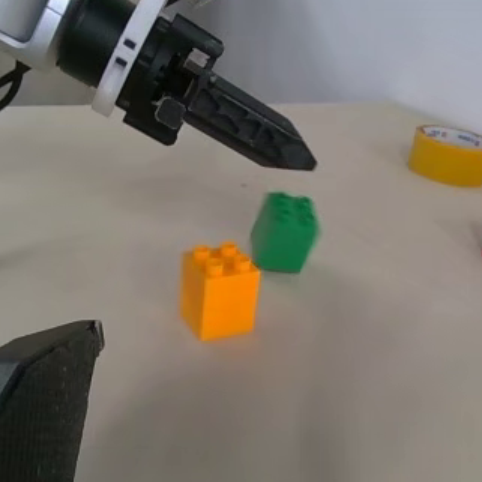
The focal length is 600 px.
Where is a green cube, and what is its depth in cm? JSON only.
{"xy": [287, 230], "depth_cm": 33.6}
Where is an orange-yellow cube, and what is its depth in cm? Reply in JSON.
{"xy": [221, 290], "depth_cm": 30.0}
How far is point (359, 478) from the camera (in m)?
0.237
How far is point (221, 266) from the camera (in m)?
0.297
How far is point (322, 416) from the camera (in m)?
0.268
